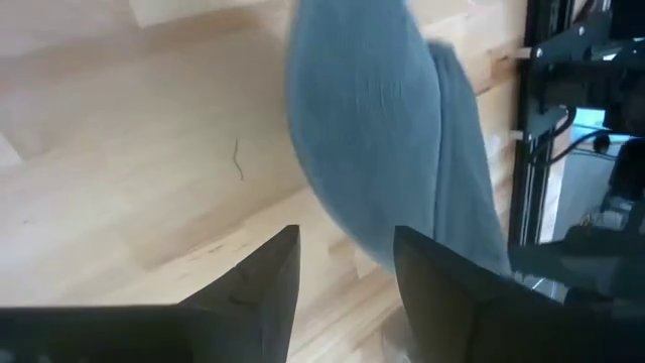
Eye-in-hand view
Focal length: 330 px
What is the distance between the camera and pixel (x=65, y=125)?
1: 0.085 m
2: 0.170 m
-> 2
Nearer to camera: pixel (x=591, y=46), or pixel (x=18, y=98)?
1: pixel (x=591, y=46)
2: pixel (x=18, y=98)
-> 2
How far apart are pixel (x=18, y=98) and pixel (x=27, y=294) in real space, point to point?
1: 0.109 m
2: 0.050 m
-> 1
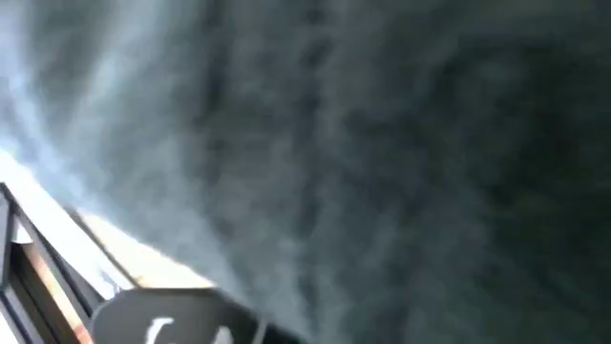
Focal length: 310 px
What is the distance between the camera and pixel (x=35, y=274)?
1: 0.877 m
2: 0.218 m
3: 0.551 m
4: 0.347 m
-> 2
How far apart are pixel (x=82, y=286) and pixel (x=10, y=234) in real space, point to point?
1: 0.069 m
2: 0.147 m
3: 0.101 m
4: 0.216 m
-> 1
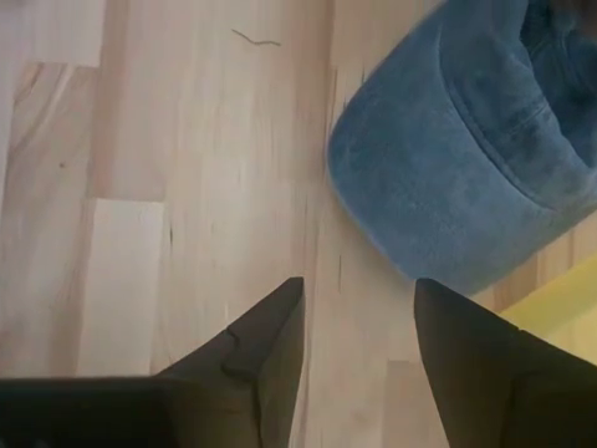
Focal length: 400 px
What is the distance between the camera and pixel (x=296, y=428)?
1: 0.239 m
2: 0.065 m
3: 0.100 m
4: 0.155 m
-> 1
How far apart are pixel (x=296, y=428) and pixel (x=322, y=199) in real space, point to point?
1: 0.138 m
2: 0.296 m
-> 1
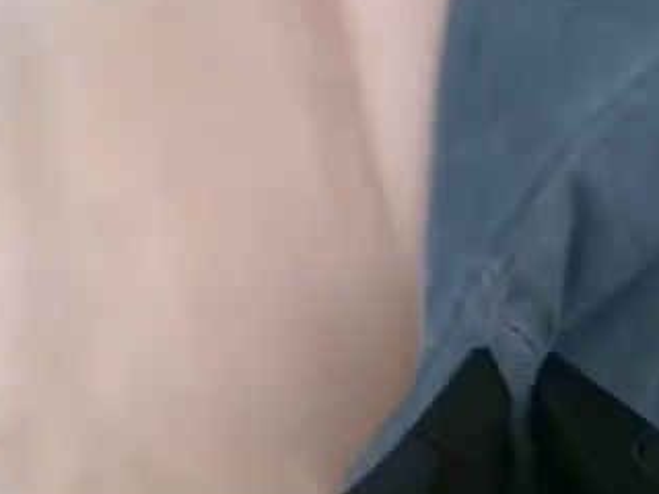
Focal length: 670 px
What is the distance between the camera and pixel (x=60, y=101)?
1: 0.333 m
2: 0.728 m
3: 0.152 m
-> 3
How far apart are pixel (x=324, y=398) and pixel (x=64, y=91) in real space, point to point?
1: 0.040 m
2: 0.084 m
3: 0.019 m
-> 2
